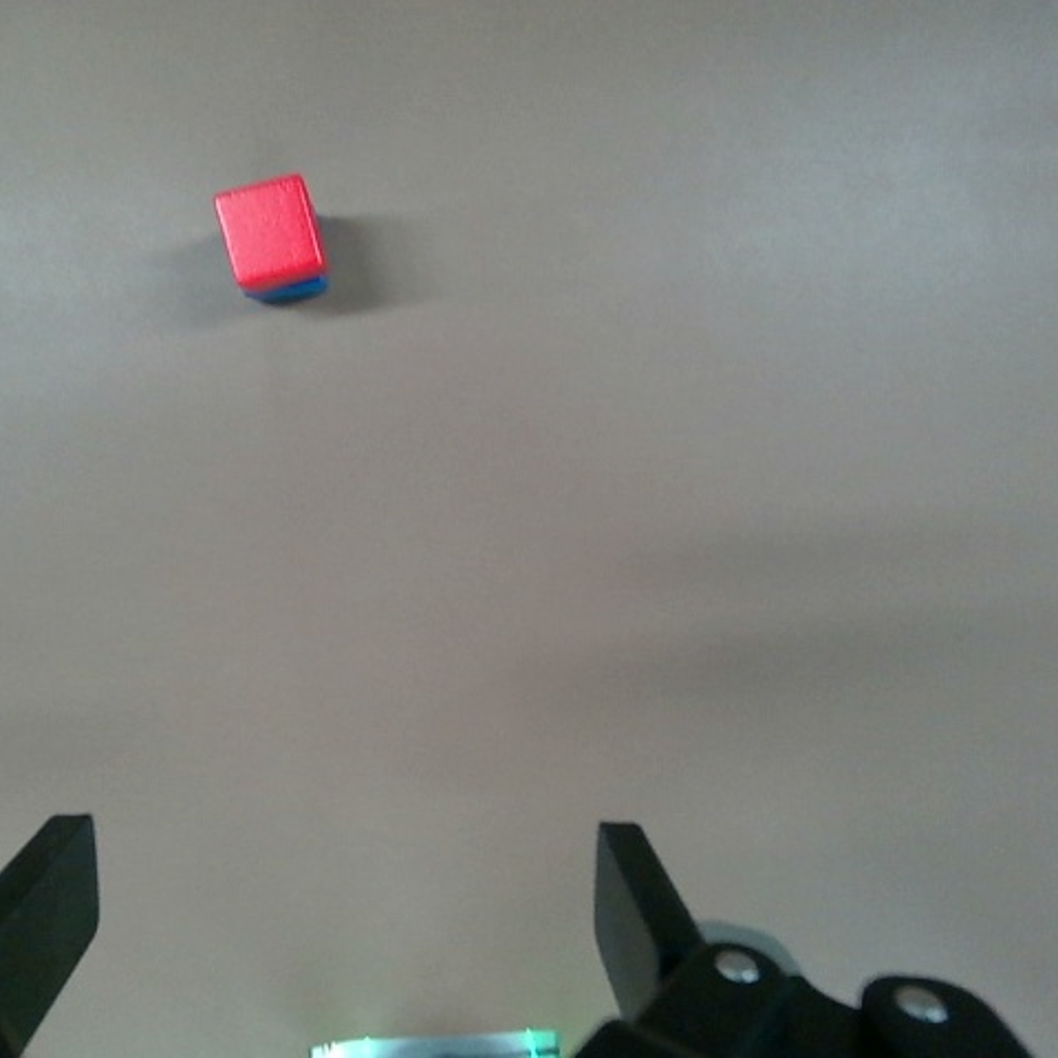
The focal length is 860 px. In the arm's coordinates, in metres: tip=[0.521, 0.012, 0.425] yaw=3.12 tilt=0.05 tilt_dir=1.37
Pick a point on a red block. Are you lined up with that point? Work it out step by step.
Red block: pixel (265, 219)
Spot straight below the gripper: (394, 519)
Error right in the picture ≈ -0.066 m
Error up in the picture ≈ 0.180 m
Picture right, in the arm's axes = (cos(yaw), sin(yaw)) = (cos(3.12), sin(3.12)) = (-1.000, 0.022)
Picture up, in the arm's axes = (-sin(yaw), cos(yaw)) = (-0.022, -1.000)
Move = error right * picture right + error up * picture up = -0.066 * (-1.000, 0.022) + 0.180 * (-0.022, -1.000) = (0.062, -0.181) m
Target = tip + move = (0.521, 0.012) + (0.062, -0.181) = (0.583, -0.169) m
Length of the move = sqrt(0.062^2 + (-0.181)^2) = 0.191 m
Lined up (within 0.02 m)? 0.191 >= 0.02, so no
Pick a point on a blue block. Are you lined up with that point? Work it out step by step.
Blue block: pixel (309, 287)
Spot straight below the gripper: (394, 519)
Error right in the picture ≈ -0.049 m
Error up in the picture ≈ 0.150 m
Picture right, in the arm's axes = (cos(yaw), sin(yaw)) = (cos(3.12), sin(3.12)) = (-1.000, 0.022)
Picture up, in the arm's axes = (-sin(yaw), cos(yaw)) = (-0.022, -1.000)
Move = error right * picture right + error up * picture up = -0.049 * (-1.000, 0.022) + 0.150 * (-0.022, -1.000) = (0.046, -0.151) m
Target = tip + move = (0.521, 0.012) + (0.046, -0.151) = (0.567, -0.139) m
Length of the move = sqrt(0.046^2 + (-0.151)^2) = 0.158 m
Lined up (within 0.02 m)? 0.158 >= 0.02, so no
